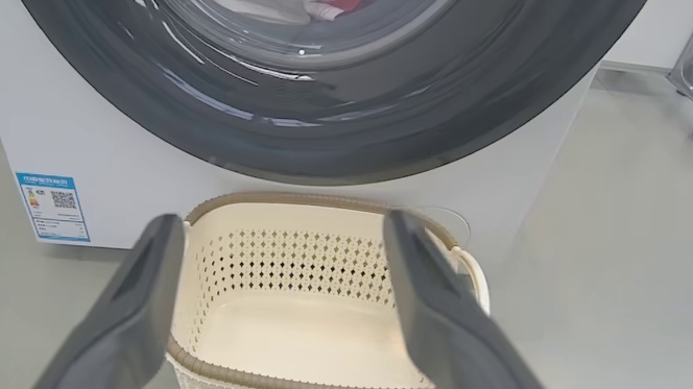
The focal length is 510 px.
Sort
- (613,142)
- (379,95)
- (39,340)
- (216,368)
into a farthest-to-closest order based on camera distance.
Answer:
(613,142) → (39,340) → (379,95) → (216,368)

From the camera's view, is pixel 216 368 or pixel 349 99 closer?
pixel 216 368

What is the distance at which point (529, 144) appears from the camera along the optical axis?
1.809 feet

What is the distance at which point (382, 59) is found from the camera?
434 mm

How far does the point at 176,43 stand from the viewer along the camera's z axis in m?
0.421

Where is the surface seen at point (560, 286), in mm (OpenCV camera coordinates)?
(291, 126, 746)

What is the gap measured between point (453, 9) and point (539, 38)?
0.069 m

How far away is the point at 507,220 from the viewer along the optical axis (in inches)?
24.43

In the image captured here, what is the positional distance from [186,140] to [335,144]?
0.446 ft

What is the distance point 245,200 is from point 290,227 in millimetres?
64

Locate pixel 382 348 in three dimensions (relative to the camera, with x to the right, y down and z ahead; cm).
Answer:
(4.1, 17.8, 60.5)

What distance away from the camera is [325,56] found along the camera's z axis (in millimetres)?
446

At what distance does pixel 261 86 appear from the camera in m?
0.441

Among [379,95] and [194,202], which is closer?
[379,95]

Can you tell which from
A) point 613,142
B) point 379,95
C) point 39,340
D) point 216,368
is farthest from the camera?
point 613,142

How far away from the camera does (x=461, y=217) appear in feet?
2.007

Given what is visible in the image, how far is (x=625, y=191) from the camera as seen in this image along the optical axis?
0.953 metres

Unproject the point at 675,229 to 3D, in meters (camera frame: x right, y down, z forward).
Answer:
(0.528, 0.057, 0.891)

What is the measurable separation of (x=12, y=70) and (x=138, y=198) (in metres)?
0.188

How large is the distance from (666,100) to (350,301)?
1.028 m

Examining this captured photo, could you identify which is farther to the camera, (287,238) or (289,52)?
(287,238)

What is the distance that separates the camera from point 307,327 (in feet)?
2.007

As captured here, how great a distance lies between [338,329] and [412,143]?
0.943 feet
